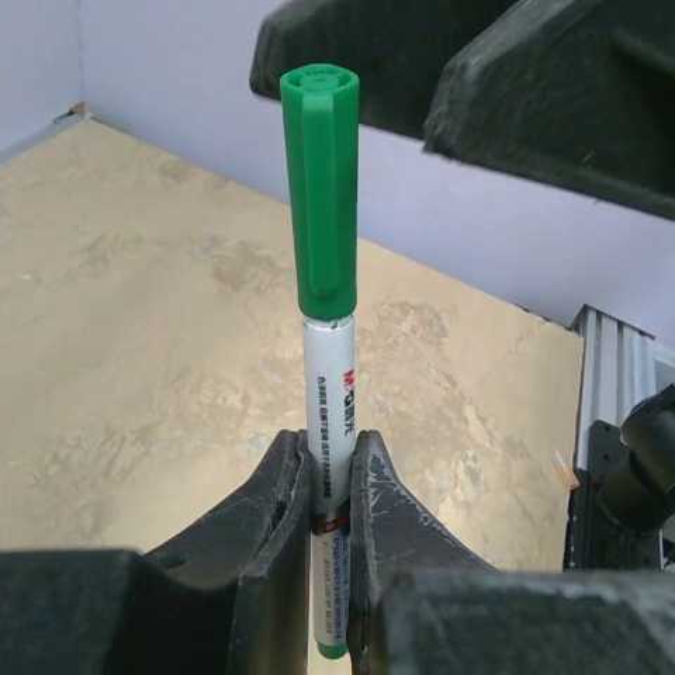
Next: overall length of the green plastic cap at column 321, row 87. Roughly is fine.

0.04 meters.

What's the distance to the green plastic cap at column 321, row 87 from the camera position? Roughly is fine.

0.09 meters.

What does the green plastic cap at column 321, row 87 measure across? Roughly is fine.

0.01 meters.

